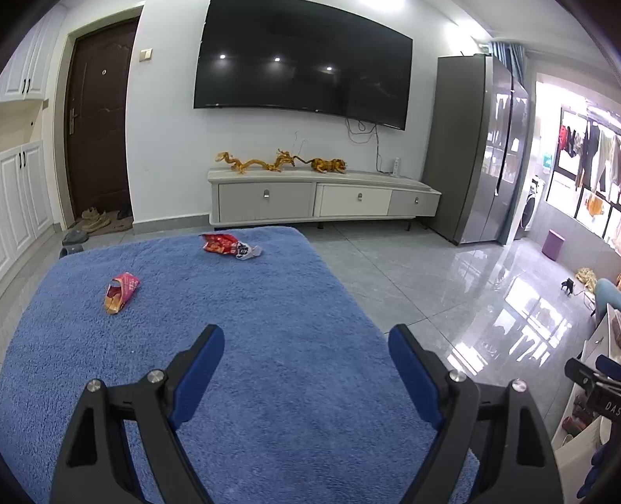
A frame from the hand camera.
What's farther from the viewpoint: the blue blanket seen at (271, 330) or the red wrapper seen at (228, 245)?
red wrapper
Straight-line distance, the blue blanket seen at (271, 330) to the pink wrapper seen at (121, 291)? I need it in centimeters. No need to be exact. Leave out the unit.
22
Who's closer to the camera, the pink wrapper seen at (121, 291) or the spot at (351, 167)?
pink wrapper seen at (121, 291)
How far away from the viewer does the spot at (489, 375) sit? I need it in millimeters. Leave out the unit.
686
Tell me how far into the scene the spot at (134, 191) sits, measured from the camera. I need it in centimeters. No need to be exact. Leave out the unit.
126
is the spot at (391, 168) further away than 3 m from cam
No.
